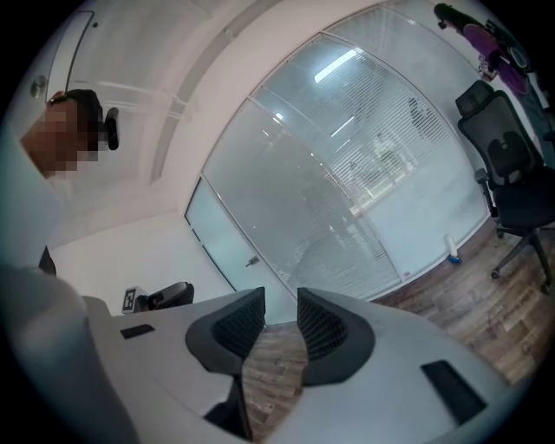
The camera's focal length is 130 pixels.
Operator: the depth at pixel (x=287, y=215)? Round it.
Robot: Roughly 112 cm from the viewpoint.
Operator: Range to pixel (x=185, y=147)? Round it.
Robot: Close to 147 cm.
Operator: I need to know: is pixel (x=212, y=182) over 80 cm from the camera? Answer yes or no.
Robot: Yes.
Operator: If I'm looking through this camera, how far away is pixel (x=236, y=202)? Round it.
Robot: Depth: 131 cm.
